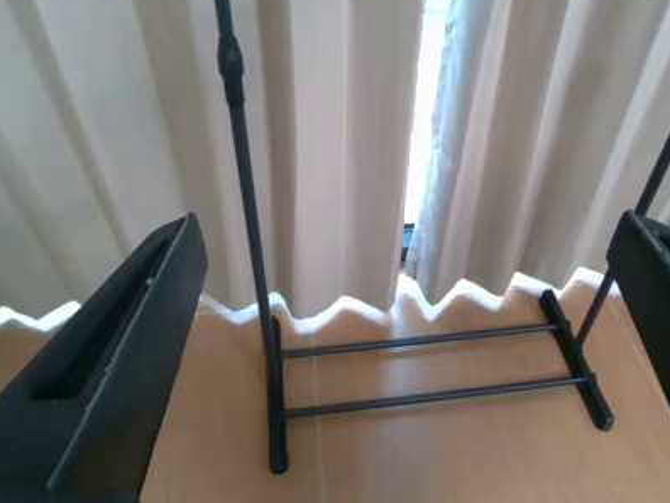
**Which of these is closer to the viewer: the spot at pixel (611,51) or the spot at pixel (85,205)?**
The spot at pixel (611,51)

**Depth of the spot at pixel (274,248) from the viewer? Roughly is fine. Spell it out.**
One thousand three hundred fifty-seven millimetres

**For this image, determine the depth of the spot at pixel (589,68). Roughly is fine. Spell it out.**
One thousand one hundred one millimetres

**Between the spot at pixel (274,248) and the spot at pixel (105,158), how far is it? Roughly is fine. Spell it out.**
Four hundred eighteen millimetres

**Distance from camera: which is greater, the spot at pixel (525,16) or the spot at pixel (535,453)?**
The spot at pixel (535,453)

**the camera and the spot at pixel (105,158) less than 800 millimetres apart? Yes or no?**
No

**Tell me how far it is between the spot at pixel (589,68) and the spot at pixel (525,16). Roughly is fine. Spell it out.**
Two hundred three millimetres

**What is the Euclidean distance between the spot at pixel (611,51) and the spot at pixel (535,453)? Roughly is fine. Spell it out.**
Eight hundred seventy-two millimetres

